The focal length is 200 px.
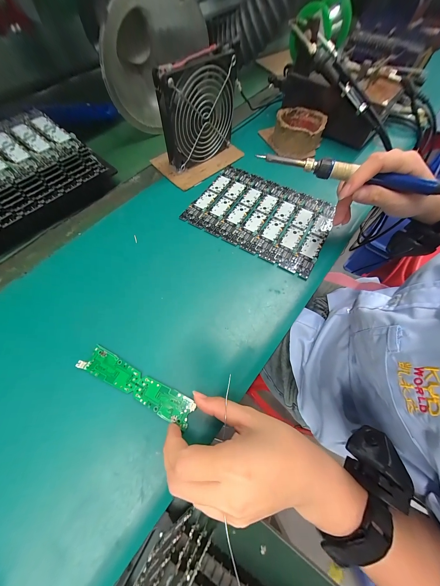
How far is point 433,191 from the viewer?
20.2 centimetres

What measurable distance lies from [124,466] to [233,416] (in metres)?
0.107

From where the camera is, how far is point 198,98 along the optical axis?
0.276 m

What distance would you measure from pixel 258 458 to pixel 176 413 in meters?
0.088

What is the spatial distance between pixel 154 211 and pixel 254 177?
176mm

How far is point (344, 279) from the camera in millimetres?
384

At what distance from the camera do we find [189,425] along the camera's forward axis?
0.633 ft

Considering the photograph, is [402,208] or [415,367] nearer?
[415,367]

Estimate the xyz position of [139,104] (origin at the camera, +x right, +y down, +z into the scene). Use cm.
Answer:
(-14.6, -34.4, 37.2)

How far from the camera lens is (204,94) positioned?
0.278 meters

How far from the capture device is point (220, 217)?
0.302 metres

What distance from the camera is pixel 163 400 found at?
0.201 m

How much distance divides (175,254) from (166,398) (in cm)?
18.5

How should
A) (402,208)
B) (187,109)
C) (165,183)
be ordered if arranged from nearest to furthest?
(402,208)
(187,109)
(165,183)

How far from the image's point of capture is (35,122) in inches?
11.70

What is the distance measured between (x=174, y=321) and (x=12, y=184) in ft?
0.833

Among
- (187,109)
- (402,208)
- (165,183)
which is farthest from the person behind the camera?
(165,183)

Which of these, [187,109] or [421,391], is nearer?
[421,391]

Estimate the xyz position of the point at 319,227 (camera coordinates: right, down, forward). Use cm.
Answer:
(14.4, -9.5, 29.5)

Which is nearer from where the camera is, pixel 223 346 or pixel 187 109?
pixel 223 346

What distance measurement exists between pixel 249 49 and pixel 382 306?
649 millimetres

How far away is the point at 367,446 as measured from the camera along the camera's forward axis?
0.172m

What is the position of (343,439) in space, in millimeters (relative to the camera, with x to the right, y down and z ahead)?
(197, 233, 324)
